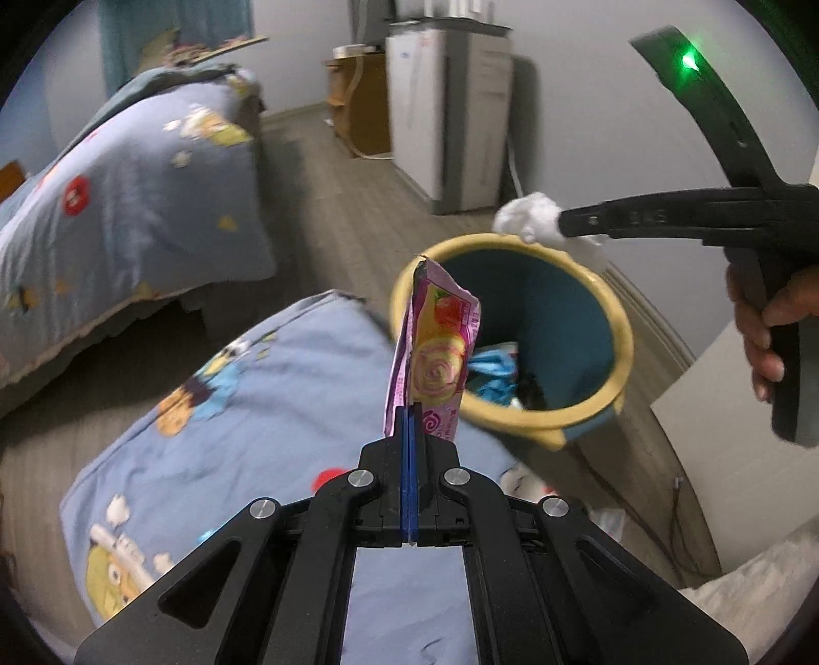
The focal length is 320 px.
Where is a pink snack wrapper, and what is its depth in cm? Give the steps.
Location: (442, 317)
Endpoints: (397, 344), (467, 360)
Size in pixels = √((467 - 397)² + (360 - 344)²) = 72 px
True size ≈ 3.2 cm
Distance = focal length × true size / size in pixels = 320 × 3.2 / 72 = 14.2 cm
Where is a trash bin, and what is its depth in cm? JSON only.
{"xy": [569, 329], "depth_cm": 38.9}
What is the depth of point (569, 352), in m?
0.395
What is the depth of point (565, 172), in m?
0.674
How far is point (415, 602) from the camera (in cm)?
17.2
